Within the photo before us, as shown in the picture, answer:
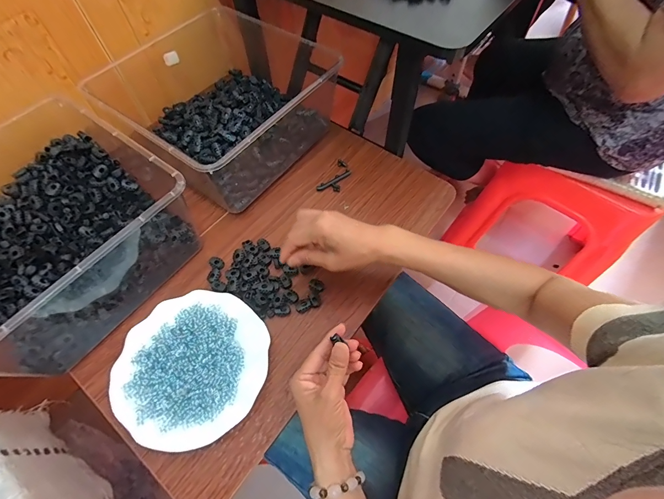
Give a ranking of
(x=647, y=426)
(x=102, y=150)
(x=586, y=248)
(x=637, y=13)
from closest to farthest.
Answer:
(x=647, y=426) → (x=637, y=13) → (x=102, y=150) → (x=586, y=248)

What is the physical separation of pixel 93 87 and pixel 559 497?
756mm

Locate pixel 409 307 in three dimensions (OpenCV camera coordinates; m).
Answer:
(0.136, 0.102, 0.577)

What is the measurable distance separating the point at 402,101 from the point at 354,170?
0.441ft

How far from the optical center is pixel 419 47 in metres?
0.43

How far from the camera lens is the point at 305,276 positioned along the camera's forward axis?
0.49 metres

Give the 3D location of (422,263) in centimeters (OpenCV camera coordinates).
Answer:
(11.2, 1.7, 40.4)

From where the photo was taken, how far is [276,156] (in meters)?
0.55

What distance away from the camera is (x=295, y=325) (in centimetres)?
45.3

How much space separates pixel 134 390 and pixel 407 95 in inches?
21.57

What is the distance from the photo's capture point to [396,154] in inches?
23.60

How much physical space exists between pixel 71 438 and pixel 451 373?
30.01 inches

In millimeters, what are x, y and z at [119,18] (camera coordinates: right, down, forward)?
(-331, -361, 512)

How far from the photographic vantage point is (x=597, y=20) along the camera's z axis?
0.43m

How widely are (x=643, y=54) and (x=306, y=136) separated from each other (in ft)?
1.51

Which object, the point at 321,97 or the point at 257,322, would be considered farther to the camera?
the point at 321,97

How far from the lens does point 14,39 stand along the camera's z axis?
17.16 inches

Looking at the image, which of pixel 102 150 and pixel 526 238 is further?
pixel 526 238

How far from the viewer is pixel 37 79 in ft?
1.56

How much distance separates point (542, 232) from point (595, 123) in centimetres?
57.1

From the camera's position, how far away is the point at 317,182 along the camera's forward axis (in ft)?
1.87

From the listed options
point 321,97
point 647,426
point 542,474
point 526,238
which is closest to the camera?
point 647,426

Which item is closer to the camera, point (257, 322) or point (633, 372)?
point (633, 372)
